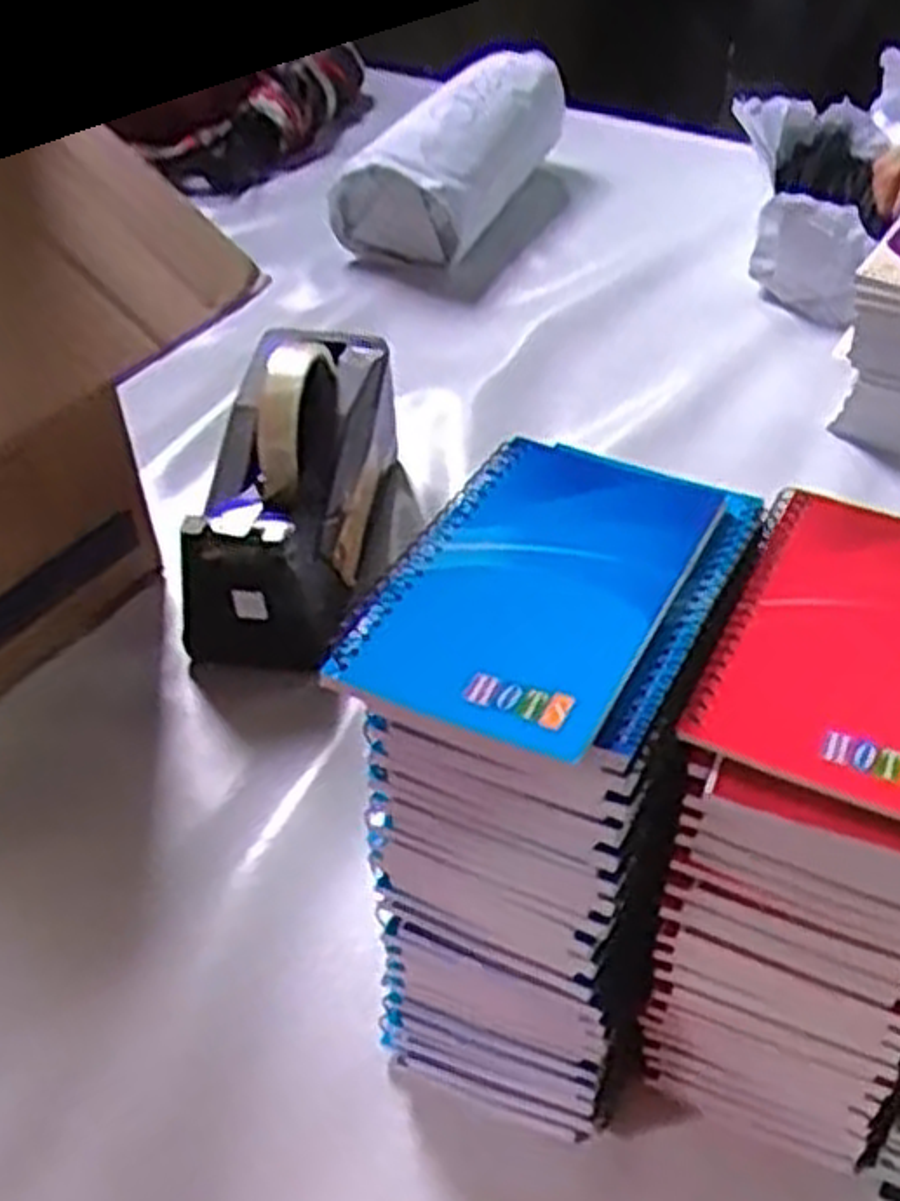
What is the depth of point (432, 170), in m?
0.965
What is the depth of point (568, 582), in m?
0.368
